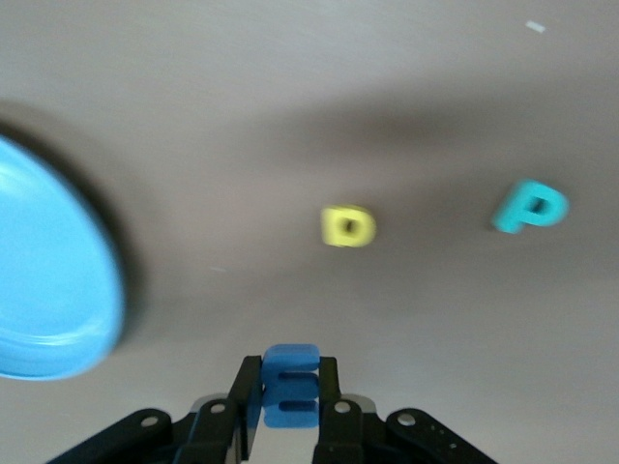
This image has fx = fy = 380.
Input: Estimate how far from the lens the spot at pixel <83, 329> is. A rough figure will do.
Output: around 0.27 m
Input: Guess how far the spot at pixel <519, 333> is from the lens. A rough figure will do.
Output: around 0.24 m
Input: Looking at this photo, what's the depth of the spot at pixel <522, 30>? A rough figure will do.
Output: around 0.17 m
